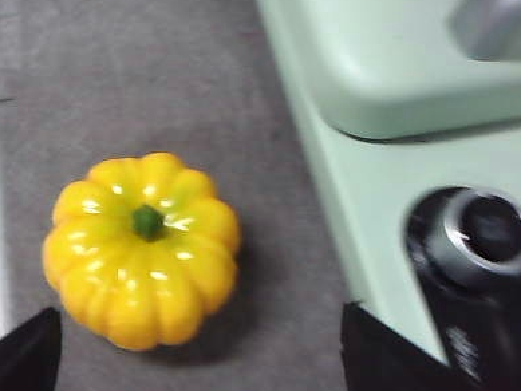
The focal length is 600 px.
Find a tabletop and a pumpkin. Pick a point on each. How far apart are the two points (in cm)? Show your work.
Tabletop: at (121, 36), depth ≈ 34.5 cm
Pumpkin: at (143, 251), depth ≈ 23.5 cm
Difference in the image plane ≈ 11.2 cm
Depth difference = 34.5 - 23.5 = 11.0 cm
Total distance = √(difference in the image plane² + depth difference²) = √(11.2² + 11.0²) = 15.7 cm
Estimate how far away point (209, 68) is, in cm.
33.8
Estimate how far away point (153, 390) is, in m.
0.262
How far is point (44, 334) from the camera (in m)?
0.109
